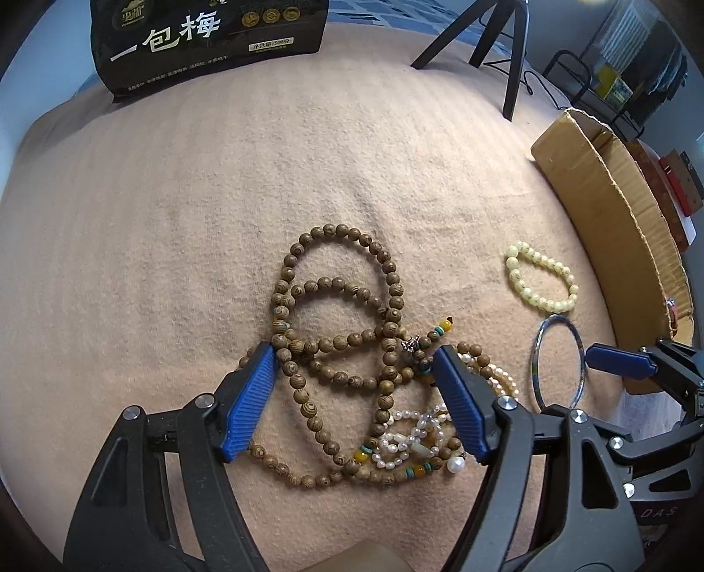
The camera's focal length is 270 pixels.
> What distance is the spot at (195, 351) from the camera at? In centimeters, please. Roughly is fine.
Around 11 cm.
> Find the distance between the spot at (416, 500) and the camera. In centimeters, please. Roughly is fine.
The spot at (416, 500) sits about 10 cm away.
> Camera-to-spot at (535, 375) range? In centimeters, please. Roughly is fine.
It's about 12 cm away.
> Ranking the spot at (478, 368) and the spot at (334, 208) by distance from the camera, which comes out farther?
The spot at (334, 208) is further away.
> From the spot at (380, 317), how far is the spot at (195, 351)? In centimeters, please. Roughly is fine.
Around 9 cm, point to point.
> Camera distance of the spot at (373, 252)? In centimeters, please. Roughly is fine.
Maybe 14 cm.
